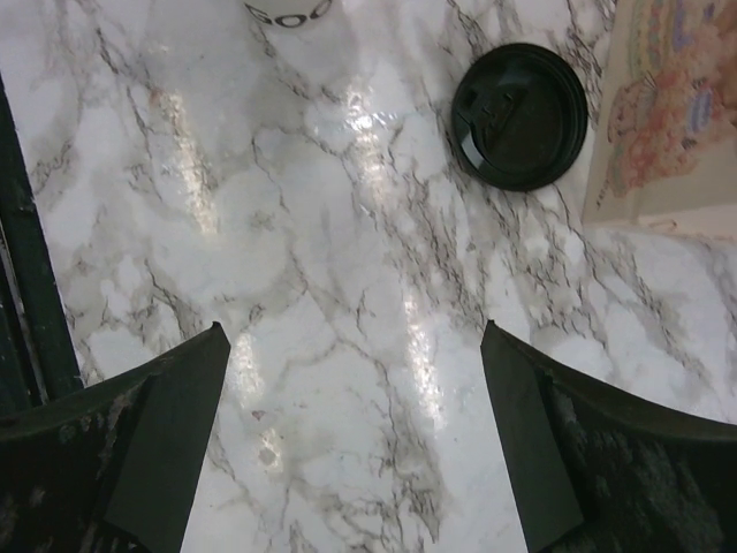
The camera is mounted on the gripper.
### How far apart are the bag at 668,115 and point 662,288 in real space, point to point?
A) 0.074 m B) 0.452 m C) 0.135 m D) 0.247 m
C

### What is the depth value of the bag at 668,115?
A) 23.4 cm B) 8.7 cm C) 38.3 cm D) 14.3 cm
A

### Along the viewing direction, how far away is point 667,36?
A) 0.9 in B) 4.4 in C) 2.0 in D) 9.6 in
D

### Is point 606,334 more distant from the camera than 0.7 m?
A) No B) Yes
A

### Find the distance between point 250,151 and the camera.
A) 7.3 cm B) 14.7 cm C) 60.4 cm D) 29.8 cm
D

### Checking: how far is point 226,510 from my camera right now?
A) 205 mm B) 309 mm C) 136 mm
B

